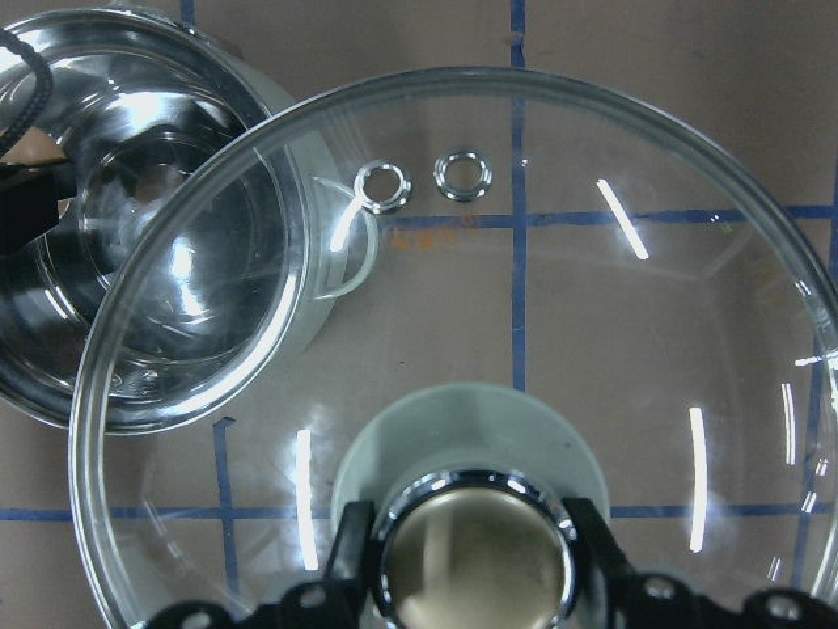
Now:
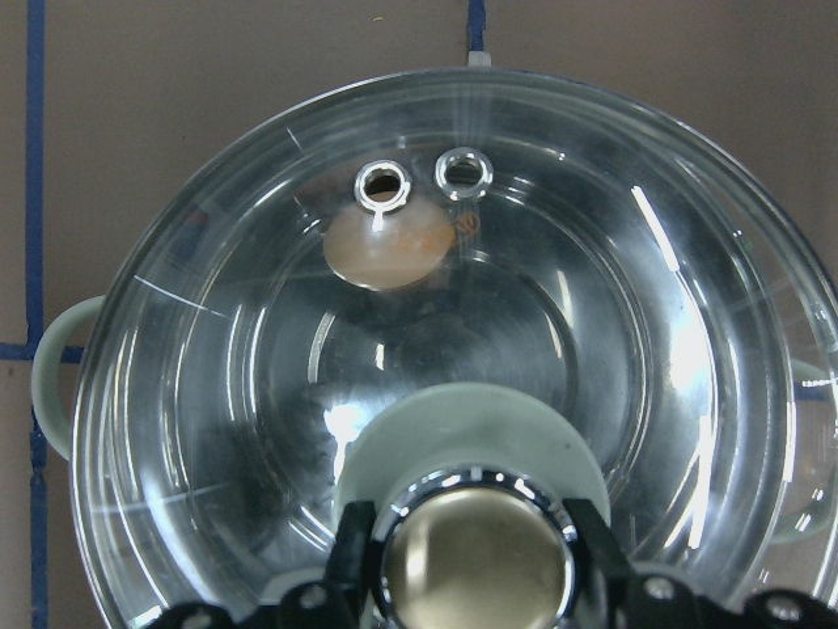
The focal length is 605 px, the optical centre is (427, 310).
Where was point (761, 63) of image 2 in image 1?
out of view
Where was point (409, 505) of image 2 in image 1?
moved
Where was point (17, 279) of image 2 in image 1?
out of view
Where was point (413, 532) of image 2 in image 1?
moved
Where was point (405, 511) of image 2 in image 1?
moved
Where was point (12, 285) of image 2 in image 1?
out of view
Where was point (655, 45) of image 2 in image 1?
out of view
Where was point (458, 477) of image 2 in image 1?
moved
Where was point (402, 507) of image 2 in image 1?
moved
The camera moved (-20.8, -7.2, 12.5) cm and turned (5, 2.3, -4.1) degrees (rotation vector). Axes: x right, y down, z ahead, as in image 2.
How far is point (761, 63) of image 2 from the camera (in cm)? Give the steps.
In image 1: out of view, so can't triangulate
Depth by eye ≈ 32.9 cm
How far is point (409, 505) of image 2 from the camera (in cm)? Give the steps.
In image 1: it moved, so can't triangulate
Depth by eye ≈ 13.6 cm
